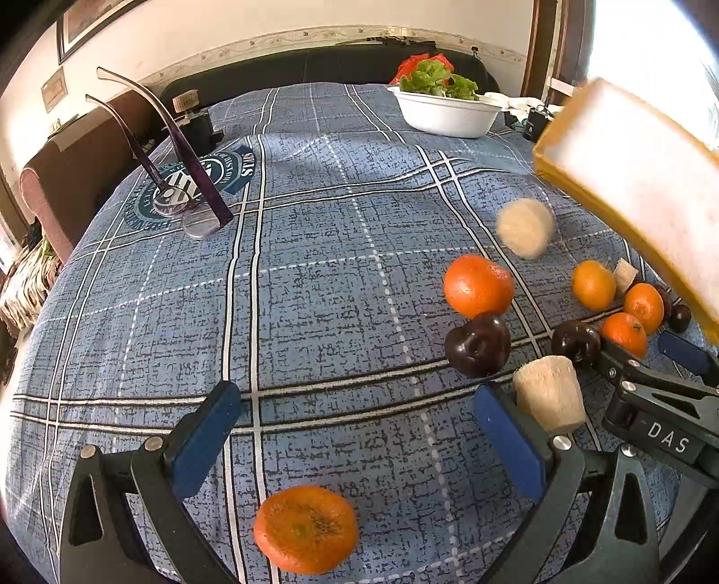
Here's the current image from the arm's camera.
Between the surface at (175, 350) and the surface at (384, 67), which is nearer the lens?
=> the surface at (175, 350)
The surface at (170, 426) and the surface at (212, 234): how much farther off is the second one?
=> 7.8 cm
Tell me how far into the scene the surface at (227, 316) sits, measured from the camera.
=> 13.7 cm
